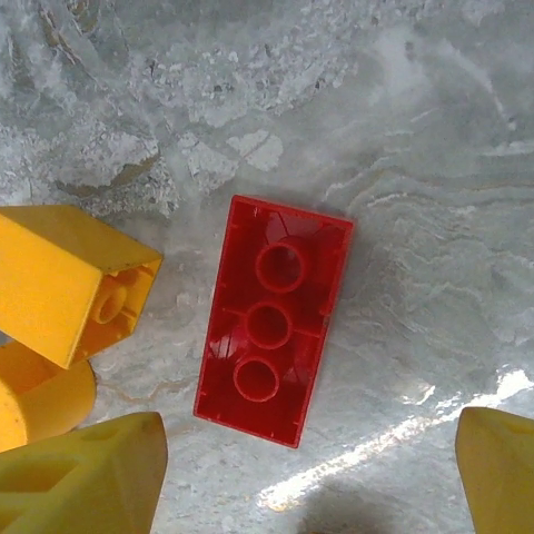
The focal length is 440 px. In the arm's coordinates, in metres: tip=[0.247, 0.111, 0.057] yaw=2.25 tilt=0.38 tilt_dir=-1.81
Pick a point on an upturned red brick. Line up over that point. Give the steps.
Upturned red brick: pixel (273, 320)
Where the gripper would land: (344, 360)
Error right in the image ≈ -0.017 m
Error up in the image ≈ 0.017 m
Image right, in the arm's axes = (cos(yaw), sin(yaw)) = (cos(2.25), sin(2.25)) = (-0.628, 0.778)
Image up, in the arm's axes = (-sin(yaw), cos(yaw)) = (-0.778, -0.628)
Move = error right · image right + error up · image up = -0.017 · (-0.628, 0.778) + 0.017 · (-0.778, -0.628) = (-0.003, -0.024) m
Goal = tip + move = (0.247, 0.111) + (-0.003, -0.024) = (0.244, 0.087) m
Distance to move = √((-0.003)² + (-0.024)²) = 0.024 m
Lined up already (within 0.02 m)? 0.024 ≥ 0.02, so no
